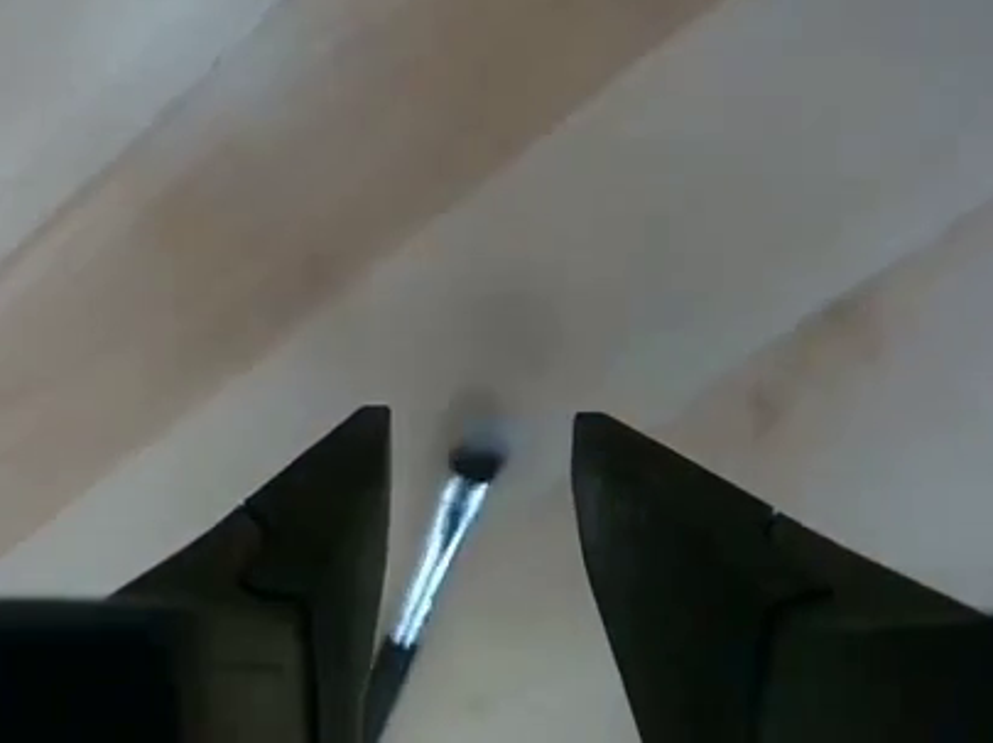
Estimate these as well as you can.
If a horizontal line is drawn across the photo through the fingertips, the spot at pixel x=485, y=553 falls below it.
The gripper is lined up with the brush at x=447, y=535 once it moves 0.5 cm to the left and 2.3 cm down.
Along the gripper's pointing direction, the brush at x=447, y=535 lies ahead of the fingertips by 1.0 cm.
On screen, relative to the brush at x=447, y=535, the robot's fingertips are higher.
